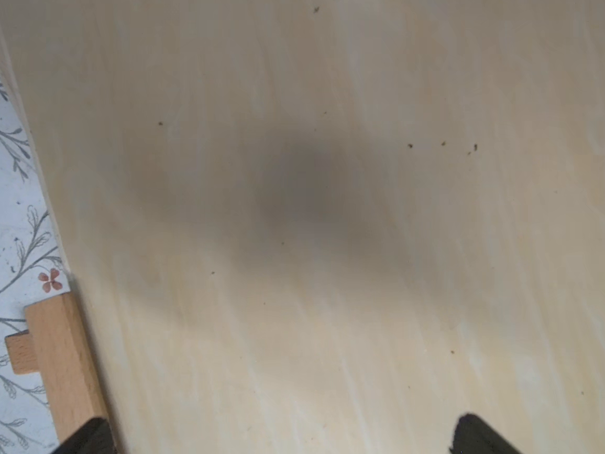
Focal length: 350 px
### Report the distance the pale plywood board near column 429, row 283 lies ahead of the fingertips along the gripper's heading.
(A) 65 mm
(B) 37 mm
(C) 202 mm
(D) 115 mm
A

